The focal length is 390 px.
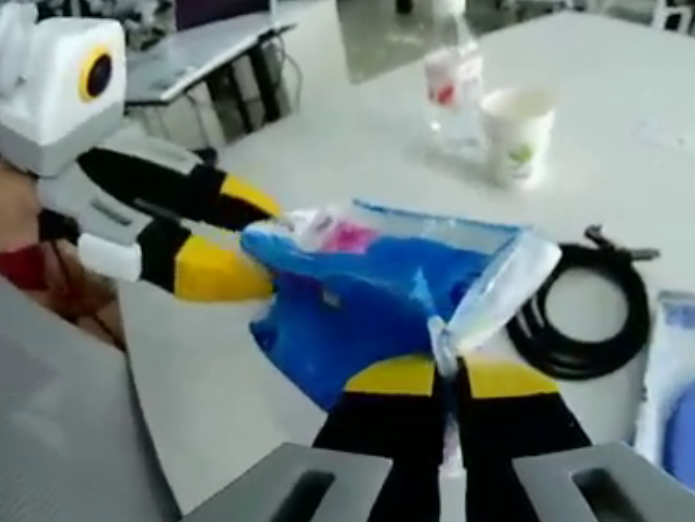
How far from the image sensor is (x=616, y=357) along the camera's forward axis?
19.7cm

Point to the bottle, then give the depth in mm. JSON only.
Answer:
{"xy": [447, 89], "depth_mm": 345}

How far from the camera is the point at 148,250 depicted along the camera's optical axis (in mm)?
150

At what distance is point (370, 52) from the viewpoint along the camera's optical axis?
3.313 meters

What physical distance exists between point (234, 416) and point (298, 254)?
0.488 ft

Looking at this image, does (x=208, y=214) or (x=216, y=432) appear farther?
(x=216, y=432)

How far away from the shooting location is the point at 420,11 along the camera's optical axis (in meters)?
3.864

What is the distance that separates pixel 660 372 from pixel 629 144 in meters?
0.295

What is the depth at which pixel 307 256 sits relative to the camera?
0.612 ft

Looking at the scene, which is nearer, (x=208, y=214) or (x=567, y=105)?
(x=208, y=214)

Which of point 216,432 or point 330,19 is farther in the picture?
point 330,19

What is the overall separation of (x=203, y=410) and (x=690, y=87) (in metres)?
0.749

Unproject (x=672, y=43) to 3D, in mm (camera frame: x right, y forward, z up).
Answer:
(687, 525, 456)

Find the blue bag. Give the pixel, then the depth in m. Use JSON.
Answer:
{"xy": [359, 293], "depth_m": 0.144}

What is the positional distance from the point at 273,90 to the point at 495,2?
10.444 ft

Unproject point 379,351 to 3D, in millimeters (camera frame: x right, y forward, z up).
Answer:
(10, 137, -32)

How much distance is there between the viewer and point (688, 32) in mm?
1373

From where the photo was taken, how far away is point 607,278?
0.796 feet

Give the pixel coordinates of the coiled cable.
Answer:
(589, 313)

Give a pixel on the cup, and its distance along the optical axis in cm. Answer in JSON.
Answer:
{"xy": [515, 133], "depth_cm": 29.5}

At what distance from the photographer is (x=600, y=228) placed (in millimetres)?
275
